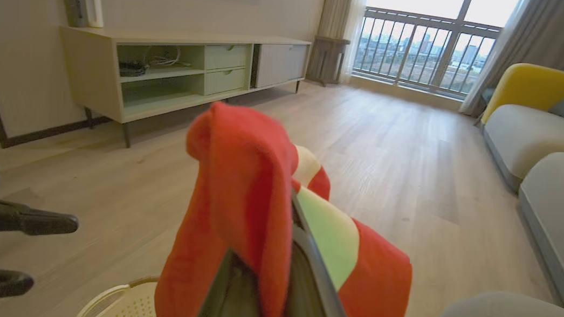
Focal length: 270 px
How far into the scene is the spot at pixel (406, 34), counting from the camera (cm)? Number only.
367
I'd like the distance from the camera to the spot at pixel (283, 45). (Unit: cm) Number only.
221
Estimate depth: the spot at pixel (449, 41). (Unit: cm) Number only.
351
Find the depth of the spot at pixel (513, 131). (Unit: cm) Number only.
182
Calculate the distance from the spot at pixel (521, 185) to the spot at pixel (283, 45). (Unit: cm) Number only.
185
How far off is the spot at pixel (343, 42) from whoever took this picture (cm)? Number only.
347
